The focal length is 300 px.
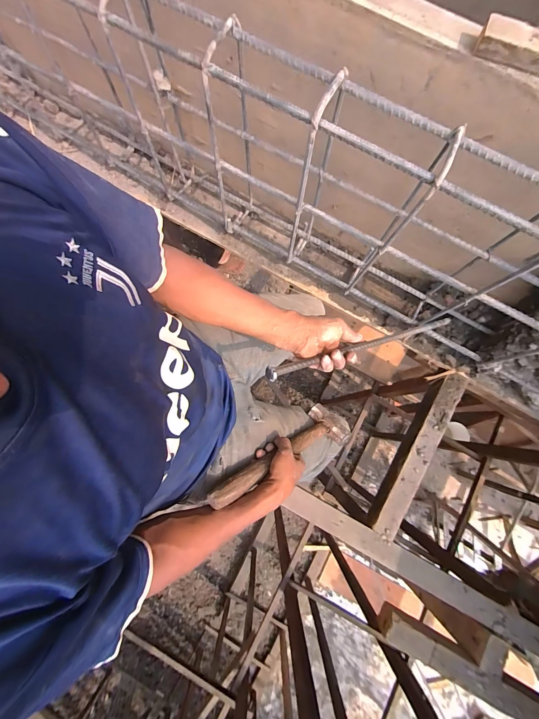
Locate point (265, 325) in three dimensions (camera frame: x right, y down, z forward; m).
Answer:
(-0.006, -0.051, 0.453)

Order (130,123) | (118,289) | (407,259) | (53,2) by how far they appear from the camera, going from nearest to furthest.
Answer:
(118,289), (407,259), (53,2), (130,123)

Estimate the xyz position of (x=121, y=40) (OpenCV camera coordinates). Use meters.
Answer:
(-0.264, -0.571, 0.537)

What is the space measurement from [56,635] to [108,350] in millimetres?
202

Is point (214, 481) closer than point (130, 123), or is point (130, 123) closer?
point (214, 481)

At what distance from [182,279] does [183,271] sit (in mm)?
11

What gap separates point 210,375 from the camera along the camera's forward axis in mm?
474

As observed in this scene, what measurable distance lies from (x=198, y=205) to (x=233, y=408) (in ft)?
1.667

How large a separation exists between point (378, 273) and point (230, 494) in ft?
1.814

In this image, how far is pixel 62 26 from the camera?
57.6 cm

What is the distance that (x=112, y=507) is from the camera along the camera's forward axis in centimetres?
22.8

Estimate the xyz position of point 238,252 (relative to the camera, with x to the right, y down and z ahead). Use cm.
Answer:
(-7.5, -25.8, 72.0)

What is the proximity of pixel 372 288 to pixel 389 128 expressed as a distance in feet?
1.085

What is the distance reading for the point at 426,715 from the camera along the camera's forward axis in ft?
4.014

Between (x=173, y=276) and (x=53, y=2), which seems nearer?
(x=173, y=276)

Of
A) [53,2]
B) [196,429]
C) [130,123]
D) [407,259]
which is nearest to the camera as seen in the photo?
[196,429]

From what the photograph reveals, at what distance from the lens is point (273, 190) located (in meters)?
0.525

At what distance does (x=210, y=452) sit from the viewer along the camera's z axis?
0.481m

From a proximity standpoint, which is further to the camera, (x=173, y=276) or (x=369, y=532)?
(x=369, y=532)

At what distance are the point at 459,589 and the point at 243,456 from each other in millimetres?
521

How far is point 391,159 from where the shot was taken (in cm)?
36.7

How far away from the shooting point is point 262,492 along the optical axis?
47.1 cm

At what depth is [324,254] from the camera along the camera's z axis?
731 mm
